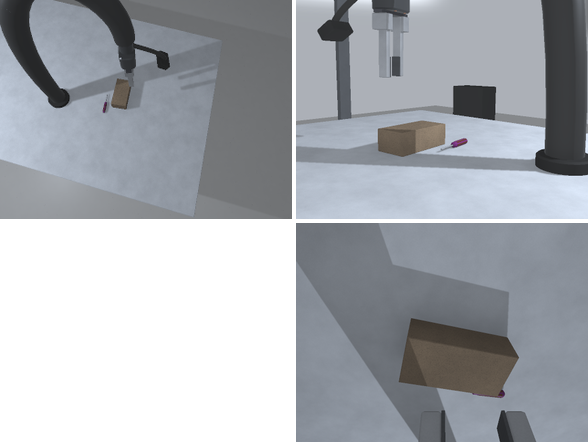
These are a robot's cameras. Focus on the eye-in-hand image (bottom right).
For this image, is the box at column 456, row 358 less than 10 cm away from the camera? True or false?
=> false
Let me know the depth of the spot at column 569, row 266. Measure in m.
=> 0.218
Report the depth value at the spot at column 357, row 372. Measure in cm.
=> 28.4
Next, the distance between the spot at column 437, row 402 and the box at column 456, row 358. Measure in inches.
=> 5.2
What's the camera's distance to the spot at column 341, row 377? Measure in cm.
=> 28.8
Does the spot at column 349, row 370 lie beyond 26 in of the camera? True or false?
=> false
